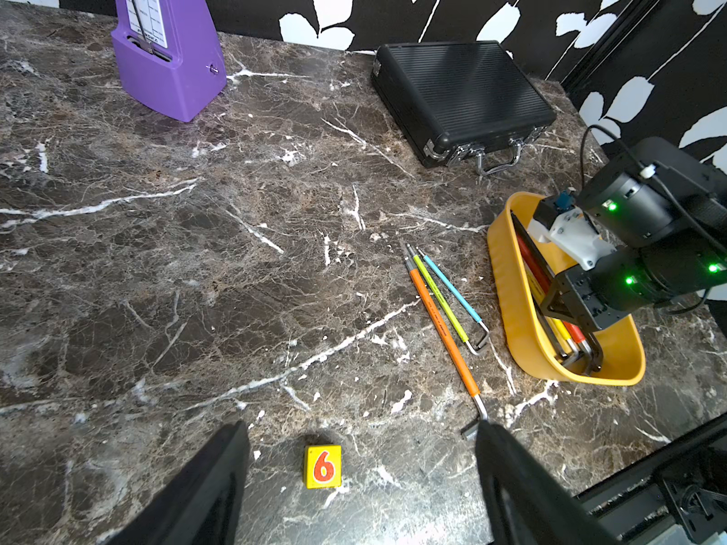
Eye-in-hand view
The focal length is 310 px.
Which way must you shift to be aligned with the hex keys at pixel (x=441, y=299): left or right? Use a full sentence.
With respect to the fingers, the hex keys at pixel (x=441, y=299) are located on the right.

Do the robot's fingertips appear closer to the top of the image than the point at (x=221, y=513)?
Yes.

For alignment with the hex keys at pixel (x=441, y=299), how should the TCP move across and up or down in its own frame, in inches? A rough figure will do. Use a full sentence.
The gripper should go 4 inches to the right and 5 inches down.

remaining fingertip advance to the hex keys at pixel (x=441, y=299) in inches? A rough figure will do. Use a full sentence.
Only counting the approach direction, the hex keys at pixel (x=441, y=299) are forward of the fingertip plane by 11 inches.

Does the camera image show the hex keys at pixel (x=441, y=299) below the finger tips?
No.

